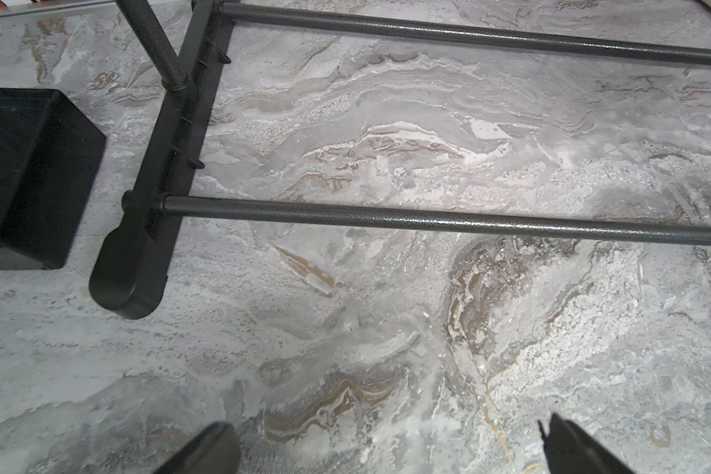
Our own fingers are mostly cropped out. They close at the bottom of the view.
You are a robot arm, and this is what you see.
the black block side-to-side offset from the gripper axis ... 22 centimeters left
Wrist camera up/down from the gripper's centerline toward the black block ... up
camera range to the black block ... 19 centimeters
